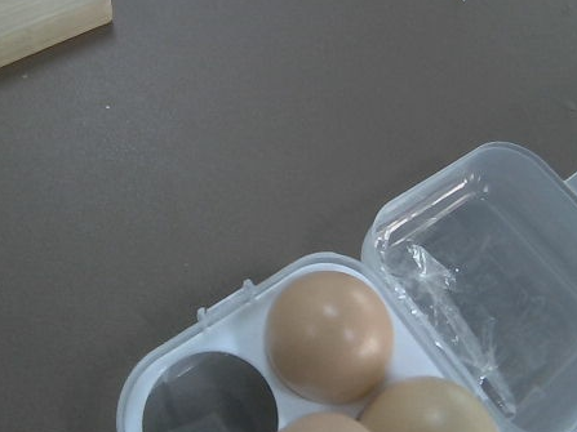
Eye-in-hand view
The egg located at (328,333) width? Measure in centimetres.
~4 centimetres

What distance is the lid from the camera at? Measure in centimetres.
~27 centimetres

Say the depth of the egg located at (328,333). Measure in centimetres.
~18 centimetres

